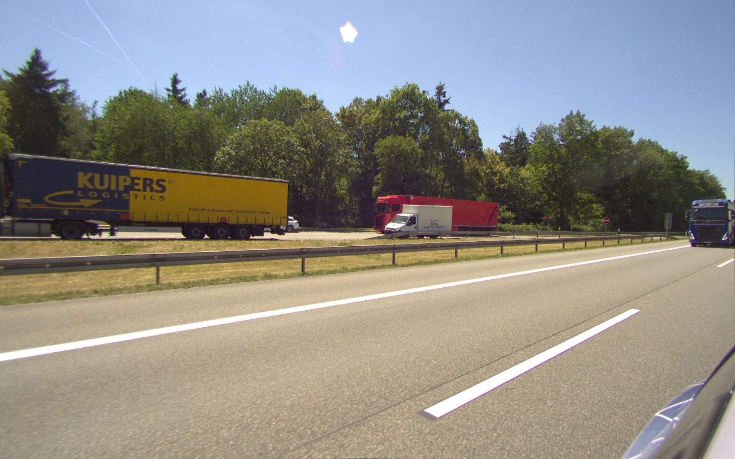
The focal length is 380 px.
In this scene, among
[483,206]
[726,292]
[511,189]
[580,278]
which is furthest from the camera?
[511,189]

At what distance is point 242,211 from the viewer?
23.5 m

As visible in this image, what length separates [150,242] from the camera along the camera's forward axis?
732 inches

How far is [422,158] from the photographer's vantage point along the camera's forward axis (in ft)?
167

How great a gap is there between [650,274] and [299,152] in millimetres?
33010

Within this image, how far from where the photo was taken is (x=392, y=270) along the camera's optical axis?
11929mm

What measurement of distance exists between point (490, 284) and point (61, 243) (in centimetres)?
1766

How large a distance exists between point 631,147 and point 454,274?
279 feet

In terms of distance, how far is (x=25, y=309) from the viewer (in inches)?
250

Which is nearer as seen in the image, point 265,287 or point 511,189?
point 265,287

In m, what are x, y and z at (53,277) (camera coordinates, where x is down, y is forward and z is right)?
(1.57, 11.73, -9.53)

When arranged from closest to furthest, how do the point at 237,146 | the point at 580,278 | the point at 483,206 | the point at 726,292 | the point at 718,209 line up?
the point at 726,292 → the point at 580,278 → the point at 718,209 → the point at 237,146 → the point at 483,206

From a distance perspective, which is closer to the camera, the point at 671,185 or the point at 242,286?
the point at 242,286

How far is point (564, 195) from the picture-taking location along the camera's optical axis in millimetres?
72644

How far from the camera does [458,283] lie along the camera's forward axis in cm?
938

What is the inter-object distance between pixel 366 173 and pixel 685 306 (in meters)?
51.5

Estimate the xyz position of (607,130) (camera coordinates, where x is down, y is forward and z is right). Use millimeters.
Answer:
(-19109, 79874, 51491)

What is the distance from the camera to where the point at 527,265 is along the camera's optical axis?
1378 centimetres

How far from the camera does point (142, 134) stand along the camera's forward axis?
38766 millimetres

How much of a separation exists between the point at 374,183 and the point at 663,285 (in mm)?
45402

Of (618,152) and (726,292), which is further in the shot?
(618,152)

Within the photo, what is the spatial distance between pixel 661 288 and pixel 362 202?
4614cm

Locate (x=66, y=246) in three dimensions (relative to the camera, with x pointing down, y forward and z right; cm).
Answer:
(88, 1613, -1259)
